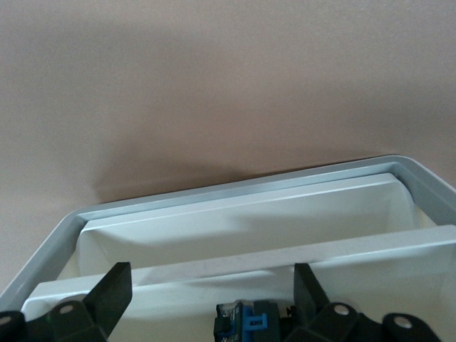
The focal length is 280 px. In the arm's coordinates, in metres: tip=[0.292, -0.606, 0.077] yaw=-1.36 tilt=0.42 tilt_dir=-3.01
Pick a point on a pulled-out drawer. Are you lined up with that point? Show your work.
Pulled-out drawer: at (241, 235)
Going straight down, the gripper lands at: (212, 278)
Offset right in the picture ≈ 0.017 m
Offset up in the picture ≈ -0.019 m (as if seen from straight overhead; perspective puts the point's pixel above the landing spot)
Picture right, in the arm's axes = (cos(yaw), sin(yaw)) = (cos(-1.36), sin(-1.36)) = (0.209, -0.978)
Picture up, in the arm's axes = (-sin(yaw), cos(yaw)) = (0.978, 0.209)
Move = offset right × picture right + offset up × picture up = 0.017 × (0.209, -0.978) + (-0.019) × (0.978, 0.209) = (-0.015, -0.021) m
Goal = tip + move = (0.292, -0.606) + (-0.015, -0.021) = (0.277, -0.627) m
Distance to move = √((-0.015)² + (-0.021)²) = 0.026 m
Lined up (within 0.02 m)? 0.026 ≥ 0.02, so no
